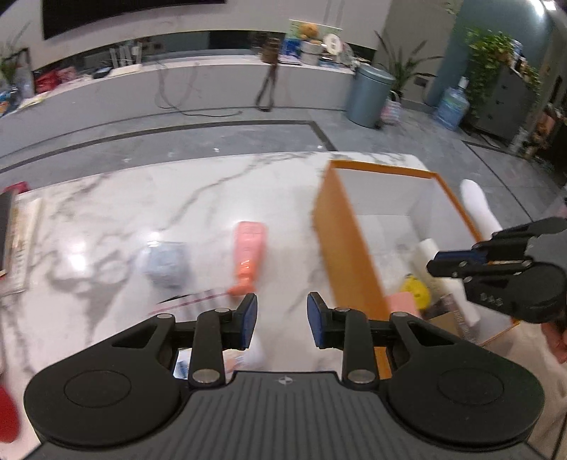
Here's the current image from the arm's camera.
the surface at (192, 33) depth estimate ... 122.5 cm
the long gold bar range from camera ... long gold bar not found
straight-line distance the marble table located at (106, 219) to the surface at (141, 242) ... 9.4 cm
depth to the grey bin ... 144.7 cm
the coral bottle z-depth ... 33.7 cm
